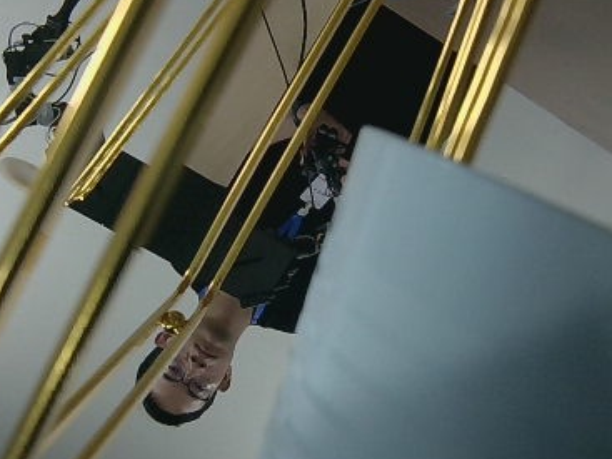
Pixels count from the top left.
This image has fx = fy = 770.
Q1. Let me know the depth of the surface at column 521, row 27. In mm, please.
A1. 103 millimeters

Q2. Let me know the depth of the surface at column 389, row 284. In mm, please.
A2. 110 millimeters

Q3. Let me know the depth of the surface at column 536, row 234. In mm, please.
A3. 95 millimeters

